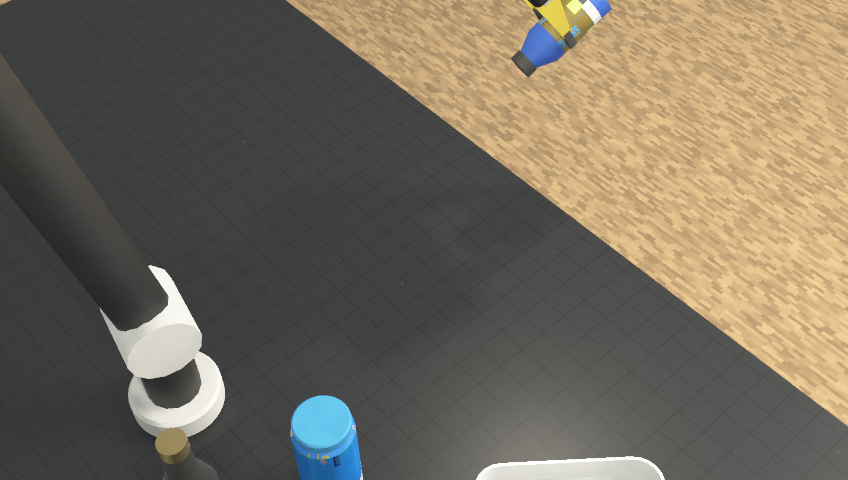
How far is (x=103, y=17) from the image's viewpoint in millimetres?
1817

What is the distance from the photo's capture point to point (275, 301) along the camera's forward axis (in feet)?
4.65

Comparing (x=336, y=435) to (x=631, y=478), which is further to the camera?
(x=631, y=478)

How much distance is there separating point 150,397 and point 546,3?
2.126 ft

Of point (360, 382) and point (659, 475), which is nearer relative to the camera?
point (659, 475)

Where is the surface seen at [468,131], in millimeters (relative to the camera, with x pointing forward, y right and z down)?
(2831, 118, -287)

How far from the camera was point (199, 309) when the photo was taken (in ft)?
4.63

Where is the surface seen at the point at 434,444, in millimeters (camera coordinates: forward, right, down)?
(1273, 13, 243)

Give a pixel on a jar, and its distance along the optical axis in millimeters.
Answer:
(325, 440), 1114 millimeters

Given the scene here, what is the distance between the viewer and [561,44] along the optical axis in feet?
3.94

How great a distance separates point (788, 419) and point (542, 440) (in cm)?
29.7

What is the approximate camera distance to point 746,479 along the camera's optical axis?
123.3 centimetres

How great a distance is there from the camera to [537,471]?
1.22 metres

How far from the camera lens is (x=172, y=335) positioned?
1.16 m

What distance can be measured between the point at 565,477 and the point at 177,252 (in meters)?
0.61

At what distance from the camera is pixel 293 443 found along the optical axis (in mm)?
1134

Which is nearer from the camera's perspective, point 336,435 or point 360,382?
point 336,435

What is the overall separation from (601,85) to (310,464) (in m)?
2.01
